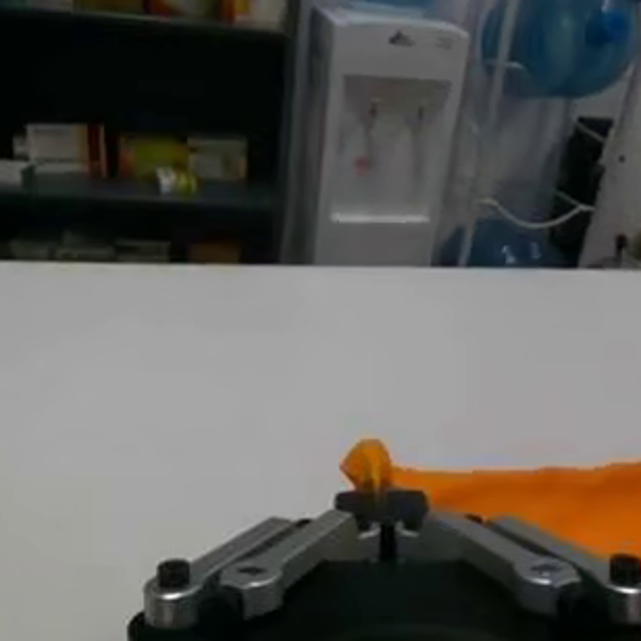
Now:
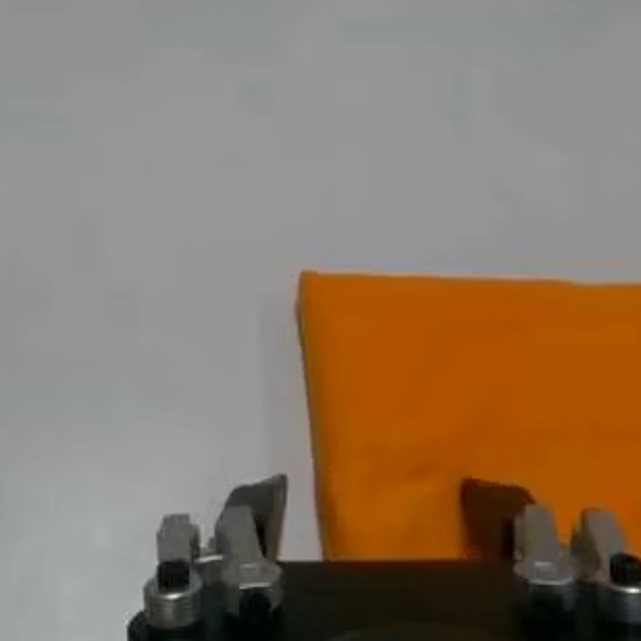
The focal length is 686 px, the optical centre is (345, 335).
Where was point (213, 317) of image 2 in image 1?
out of view
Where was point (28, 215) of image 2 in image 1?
out of view
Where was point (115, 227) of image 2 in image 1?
out of view
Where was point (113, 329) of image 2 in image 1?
out of view
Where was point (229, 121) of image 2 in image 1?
out of view
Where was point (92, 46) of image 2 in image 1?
out of view
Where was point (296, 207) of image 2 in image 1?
out of view
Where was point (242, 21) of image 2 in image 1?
out of view
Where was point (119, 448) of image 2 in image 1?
out of view
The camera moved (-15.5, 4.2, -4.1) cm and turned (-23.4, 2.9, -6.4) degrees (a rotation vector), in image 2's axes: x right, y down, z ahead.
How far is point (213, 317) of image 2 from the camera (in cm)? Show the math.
Match in image 1: out of view, so can't triangulate
Depth ~ 26.6 cm
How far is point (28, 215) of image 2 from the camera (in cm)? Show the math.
Match in image 1: out of view, so can't triangulate
Depth ~ 27.4 cm
